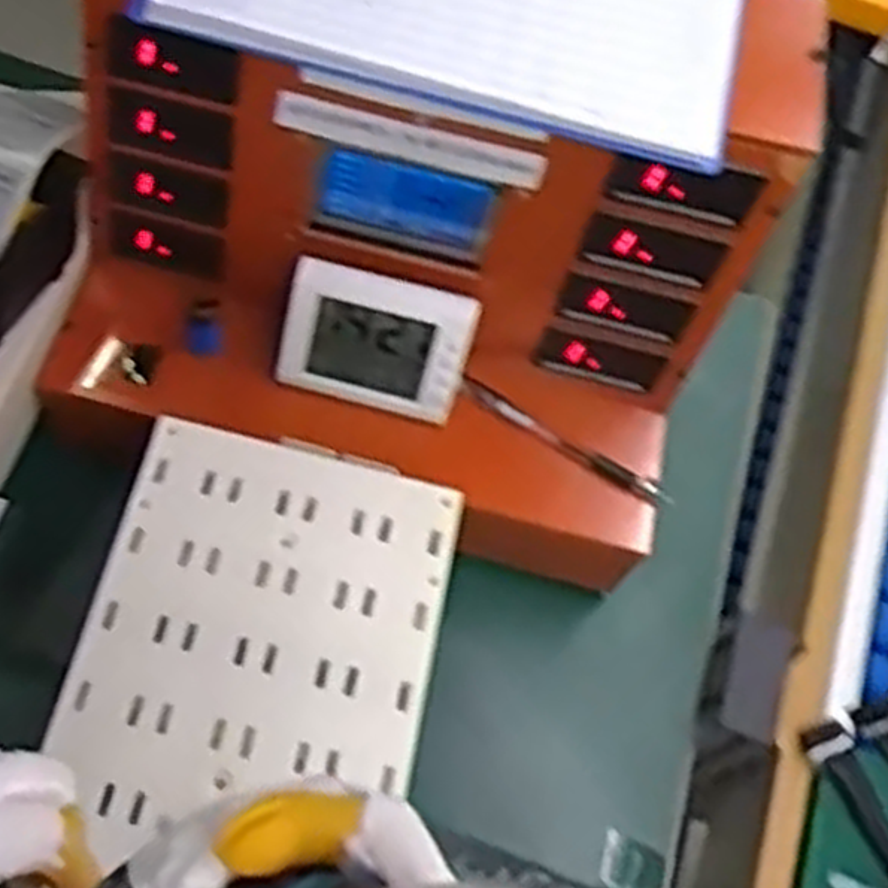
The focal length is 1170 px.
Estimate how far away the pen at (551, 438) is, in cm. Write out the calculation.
Edges: (463, 387), (665, 501)
Actual size across the line of sight ≈ 14.7 cm
Size in pixels = √((665 - 463)² + (501 - 387)²) = 232 px
Depth = focal length × actual size / size in pixels = 1170 × 14.7 / 232 = 74.1 cm
